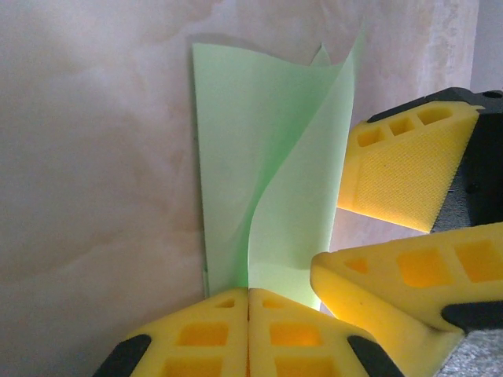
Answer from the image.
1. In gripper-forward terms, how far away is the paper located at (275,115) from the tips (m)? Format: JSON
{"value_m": 0.034}
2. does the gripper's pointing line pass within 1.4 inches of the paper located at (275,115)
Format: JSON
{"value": false}
